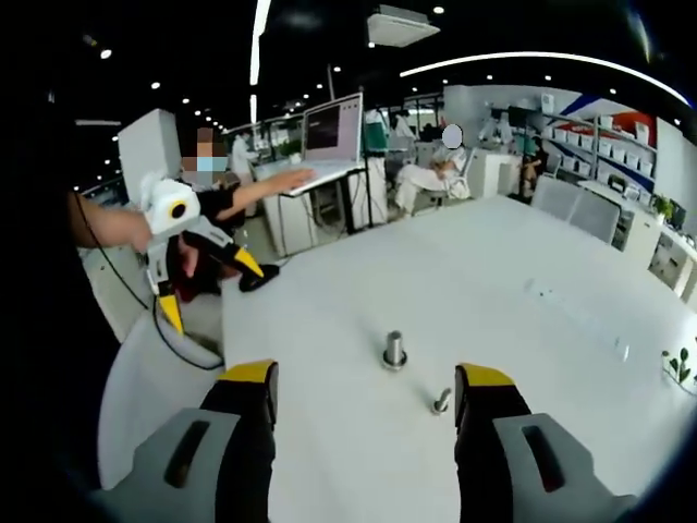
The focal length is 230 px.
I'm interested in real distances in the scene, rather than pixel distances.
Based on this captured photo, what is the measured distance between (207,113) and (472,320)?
5378 millimetres

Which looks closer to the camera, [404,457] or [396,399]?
[404,457]

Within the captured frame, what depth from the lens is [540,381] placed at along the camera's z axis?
0.742ft

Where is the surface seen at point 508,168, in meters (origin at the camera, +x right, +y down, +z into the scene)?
(2.578, -1.664, 3.103)

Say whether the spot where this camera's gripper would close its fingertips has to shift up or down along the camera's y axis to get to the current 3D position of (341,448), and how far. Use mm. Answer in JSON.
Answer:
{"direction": "down", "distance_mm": 153}

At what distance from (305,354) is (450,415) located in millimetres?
231

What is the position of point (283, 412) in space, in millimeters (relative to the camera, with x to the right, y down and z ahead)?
(-99, 196, 251)

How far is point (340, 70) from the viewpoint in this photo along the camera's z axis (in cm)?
308.5

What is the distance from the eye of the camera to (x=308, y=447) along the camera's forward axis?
209 mm

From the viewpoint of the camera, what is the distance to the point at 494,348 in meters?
0.301

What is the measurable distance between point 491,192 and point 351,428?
402.4 centimetres

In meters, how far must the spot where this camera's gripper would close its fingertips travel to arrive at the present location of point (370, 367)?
0.201

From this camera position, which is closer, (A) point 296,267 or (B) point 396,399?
(B) point 396,399

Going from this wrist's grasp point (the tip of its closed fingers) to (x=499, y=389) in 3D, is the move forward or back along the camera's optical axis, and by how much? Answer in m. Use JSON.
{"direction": "back", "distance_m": 0.052}

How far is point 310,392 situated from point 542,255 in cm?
65.4

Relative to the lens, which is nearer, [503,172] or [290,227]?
[290,227]

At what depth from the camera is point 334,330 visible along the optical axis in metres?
0.377

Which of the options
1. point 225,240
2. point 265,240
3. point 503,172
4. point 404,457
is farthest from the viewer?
point 503,172

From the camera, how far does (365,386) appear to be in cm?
28.2

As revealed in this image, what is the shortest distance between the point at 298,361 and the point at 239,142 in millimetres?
3481

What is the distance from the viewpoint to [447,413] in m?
0.231

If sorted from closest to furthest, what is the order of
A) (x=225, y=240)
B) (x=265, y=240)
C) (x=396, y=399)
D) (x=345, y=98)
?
1. (x=396, y=399)
2. (x=225, y=240)
3. (x=345, y=98)
4. (x=265, y=240)

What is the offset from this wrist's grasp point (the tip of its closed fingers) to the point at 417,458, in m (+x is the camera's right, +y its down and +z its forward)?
(0.064, 0.157, 0.061)

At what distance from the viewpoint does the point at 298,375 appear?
30.4 centimetres

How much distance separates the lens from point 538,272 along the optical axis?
0.437 metres

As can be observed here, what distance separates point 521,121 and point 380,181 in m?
2.986

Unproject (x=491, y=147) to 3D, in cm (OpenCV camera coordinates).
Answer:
(250.4, -220.0, 338.8)
